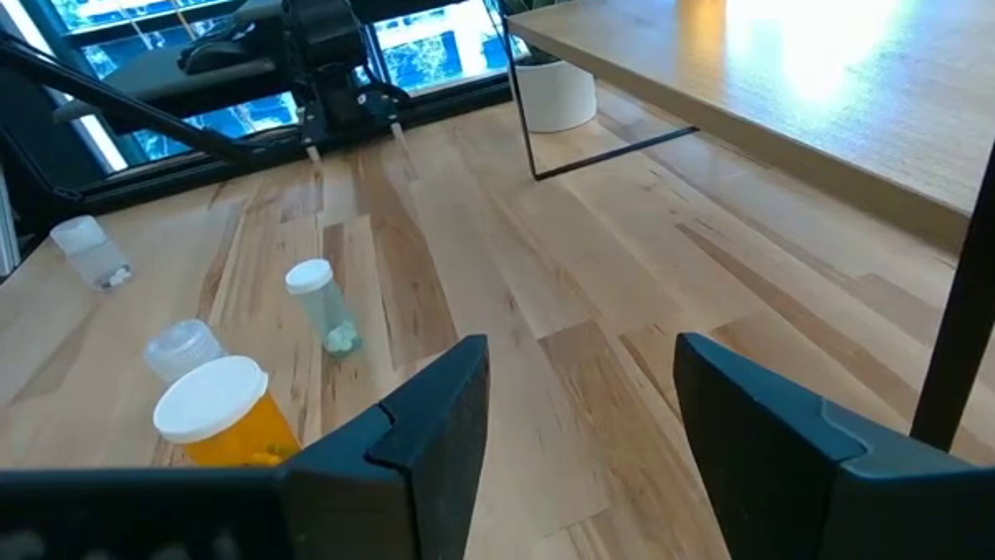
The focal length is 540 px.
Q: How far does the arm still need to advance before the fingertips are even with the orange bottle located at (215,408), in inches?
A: 3.8 in
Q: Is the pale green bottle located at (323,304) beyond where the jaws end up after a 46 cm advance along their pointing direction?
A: Nope
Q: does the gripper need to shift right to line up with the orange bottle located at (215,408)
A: Nope
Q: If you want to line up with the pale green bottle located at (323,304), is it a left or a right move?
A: Left
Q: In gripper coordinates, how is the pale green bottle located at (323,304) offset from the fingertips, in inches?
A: Left by 5.5 in, down by 3.1 in, forward by 7.7 in
